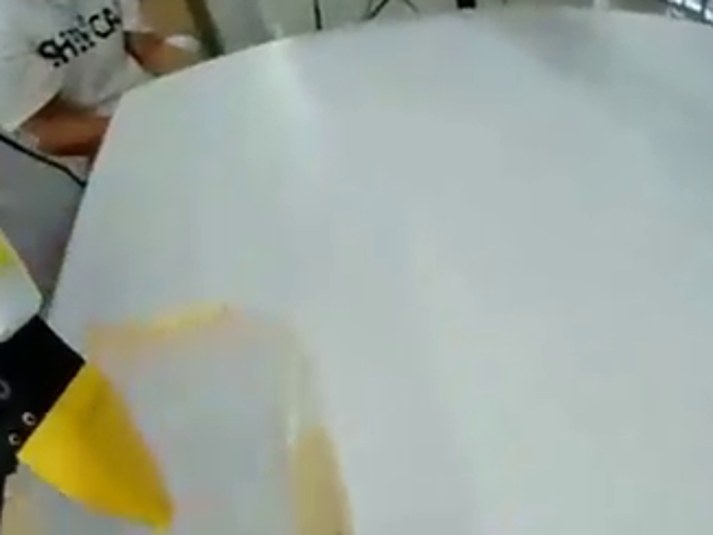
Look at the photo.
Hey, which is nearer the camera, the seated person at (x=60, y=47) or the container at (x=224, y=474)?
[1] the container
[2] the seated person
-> [1]
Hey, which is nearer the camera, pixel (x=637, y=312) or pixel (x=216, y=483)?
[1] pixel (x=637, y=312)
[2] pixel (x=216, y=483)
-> [2]
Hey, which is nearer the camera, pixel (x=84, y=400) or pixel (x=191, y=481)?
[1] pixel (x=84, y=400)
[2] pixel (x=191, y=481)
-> [1]
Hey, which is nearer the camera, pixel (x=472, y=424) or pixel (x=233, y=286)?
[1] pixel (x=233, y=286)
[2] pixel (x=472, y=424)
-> [2]
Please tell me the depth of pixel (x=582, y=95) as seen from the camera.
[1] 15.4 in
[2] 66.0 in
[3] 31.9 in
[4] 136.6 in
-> [1]
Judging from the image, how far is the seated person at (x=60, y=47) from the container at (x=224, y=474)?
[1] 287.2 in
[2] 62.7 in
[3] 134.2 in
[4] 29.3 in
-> [4]
